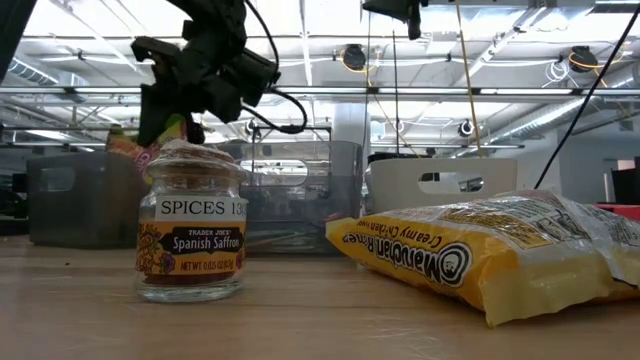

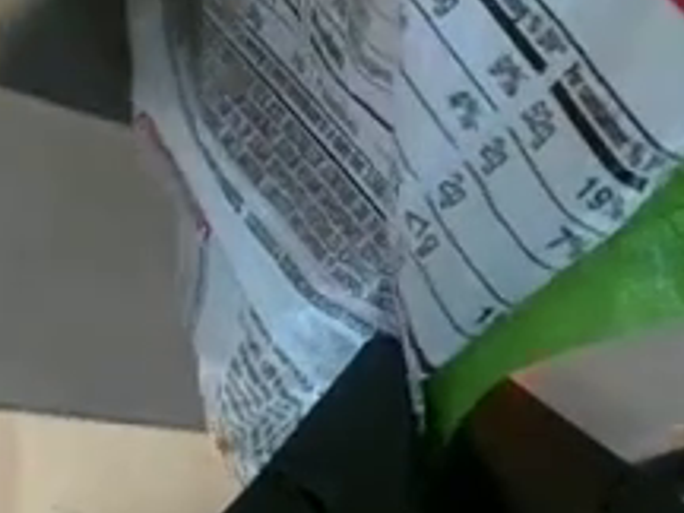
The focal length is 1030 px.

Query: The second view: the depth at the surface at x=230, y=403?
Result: approximately 12.0cm
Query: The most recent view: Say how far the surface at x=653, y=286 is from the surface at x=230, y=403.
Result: approximately 5.2cm
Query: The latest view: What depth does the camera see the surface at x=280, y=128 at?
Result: approximately 11.6cm
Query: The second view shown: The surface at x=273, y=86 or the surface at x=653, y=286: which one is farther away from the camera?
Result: the surface at x=273, y=86
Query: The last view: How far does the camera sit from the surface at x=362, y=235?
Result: approximately 10.5cm
